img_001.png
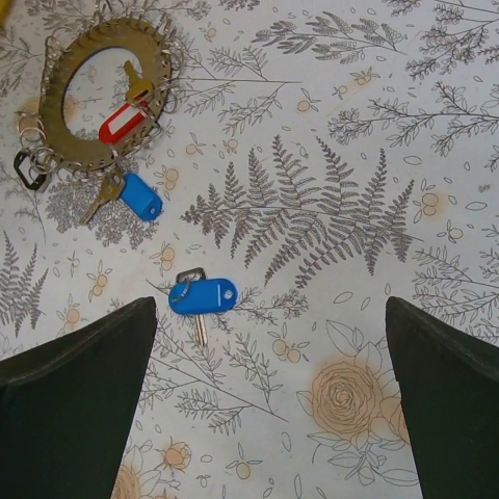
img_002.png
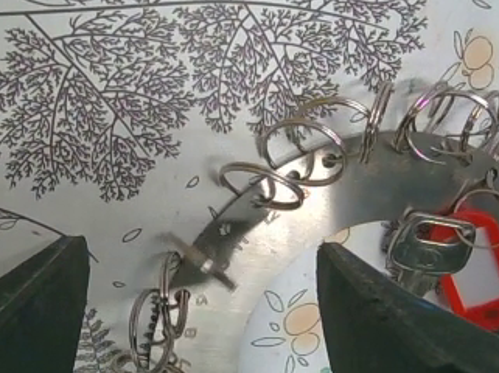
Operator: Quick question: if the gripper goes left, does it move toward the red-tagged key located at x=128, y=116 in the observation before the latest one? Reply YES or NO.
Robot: YES
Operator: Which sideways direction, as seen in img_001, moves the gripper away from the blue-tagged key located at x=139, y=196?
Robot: Right
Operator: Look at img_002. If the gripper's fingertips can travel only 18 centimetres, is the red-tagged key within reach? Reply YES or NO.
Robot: YES
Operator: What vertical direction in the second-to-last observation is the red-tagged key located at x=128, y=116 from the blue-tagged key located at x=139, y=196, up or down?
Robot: Up
